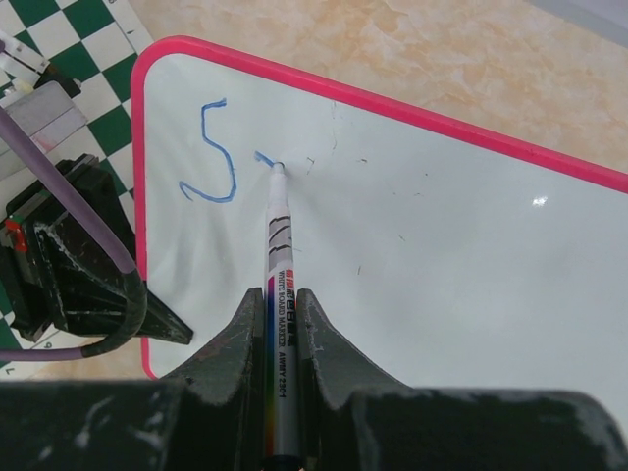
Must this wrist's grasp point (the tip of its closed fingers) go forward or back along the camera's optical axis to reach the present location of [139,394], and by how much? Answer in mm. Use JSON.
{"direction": "back", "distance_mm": 116}

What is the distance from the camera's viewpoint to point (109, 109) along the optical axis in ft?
1.262

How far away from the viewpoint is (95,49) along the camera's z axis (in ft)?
1.280

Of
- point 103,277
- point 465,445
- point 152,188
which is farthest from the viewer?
point 103,277

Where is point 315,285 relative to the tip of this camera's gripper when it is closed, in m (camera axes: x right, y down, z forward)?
(0.011, 0.006, 0.085)

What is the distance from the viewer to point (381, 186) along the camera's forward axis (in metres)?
0.187

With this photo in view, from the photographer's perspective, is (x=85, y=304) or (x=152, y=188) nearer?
(x=152, y=188)

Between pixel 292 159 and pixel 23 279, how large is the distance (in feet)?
0.572

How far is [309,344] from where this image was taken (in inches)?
3.69

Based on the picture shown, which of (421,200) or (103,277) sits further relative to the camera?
(103,277)

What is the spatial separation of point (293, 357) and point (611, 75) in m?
0.473

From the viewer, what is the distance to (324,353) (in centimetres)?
8.9

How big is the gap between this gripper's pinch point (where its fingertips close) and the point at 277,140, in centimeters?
7.0

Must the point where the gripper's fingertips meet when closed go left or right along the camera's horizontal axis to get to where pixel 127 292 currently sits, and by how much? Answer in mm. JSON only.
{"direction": "left", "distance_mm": 73}

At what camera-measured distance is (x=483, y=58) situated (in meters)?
0.415

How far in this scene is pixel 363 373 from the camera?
0.079 meters

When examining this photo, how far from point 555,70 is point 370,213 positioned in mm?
339

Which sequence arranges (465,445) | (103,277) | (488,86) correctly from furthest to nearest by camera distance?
(488,86) → (103,277) → (465,445)

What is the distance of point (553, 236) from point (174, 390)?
0.194 meters

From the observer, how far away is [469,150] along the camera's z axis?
0.169 m

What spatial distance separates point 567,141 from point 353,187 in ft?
1.053

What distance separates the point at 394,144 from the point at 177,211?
116 mm

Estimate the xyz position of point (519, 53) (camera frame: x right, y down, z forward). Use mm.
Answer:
(199, -177, 418)

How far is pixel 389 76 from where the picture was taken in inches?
16.01

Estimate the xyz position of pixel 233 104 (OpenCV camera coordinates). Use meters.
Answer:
(-0.033, -0.054, 0.173)

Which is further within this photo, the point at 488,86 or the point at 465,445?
the point at 488,86

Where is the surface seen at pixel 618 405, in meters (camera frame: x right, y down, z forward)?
(0.178, 0.099, 0.251)
